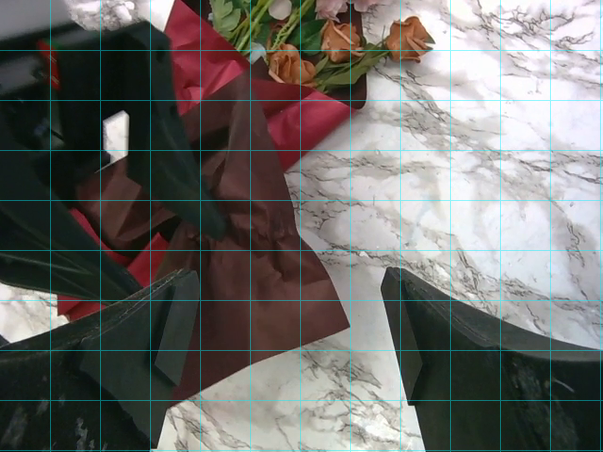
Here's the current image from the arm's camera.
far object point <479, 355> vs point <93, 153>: Point <93, 153>
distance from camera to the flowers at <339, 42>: 37.5 centimetres
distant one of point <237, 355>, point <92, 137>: Point <237, 355>
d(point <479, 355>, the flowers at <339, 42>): 37.3 centimetres
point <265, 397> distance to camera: 37.8 centimetres
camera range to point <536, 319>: 34.2 centimetres
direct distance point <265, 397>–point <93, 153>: 28.5 centimetres
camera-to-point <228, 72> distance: 37.4 centimetres
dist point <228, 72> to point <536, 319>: 38.4 centimetres
